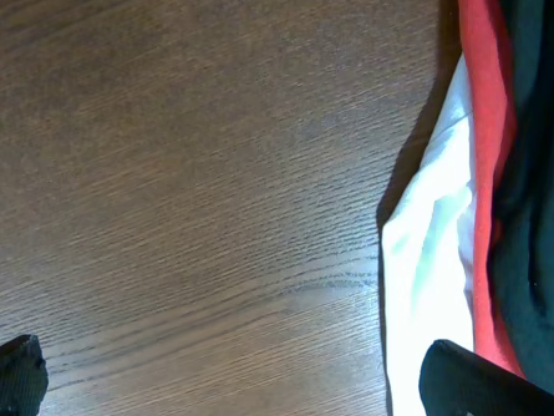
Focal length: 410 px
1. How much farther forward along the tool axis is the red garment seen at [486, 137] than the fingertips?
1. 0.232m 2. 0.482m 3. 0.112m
3
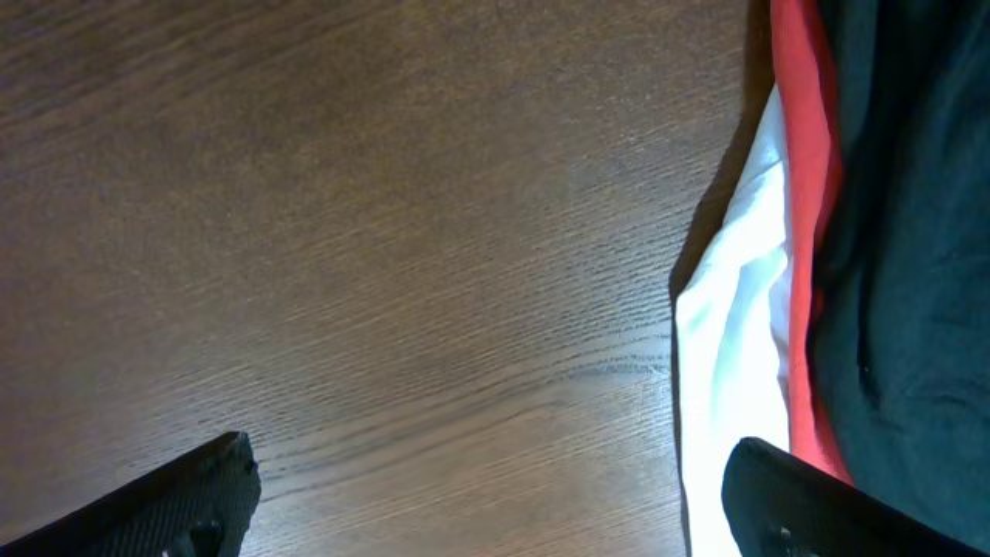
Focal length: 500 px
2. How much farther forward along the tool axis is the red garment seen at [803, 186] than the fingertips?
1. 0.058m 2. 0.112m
2
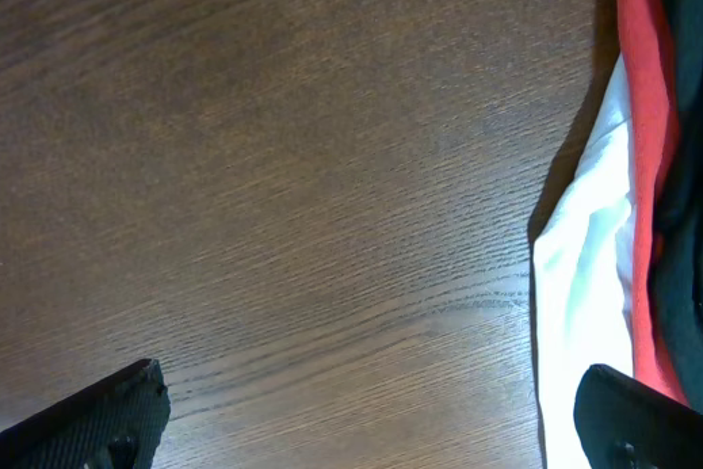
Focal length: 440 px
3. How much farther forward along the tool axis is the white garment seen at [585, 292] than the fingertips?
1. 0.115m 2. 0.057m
1
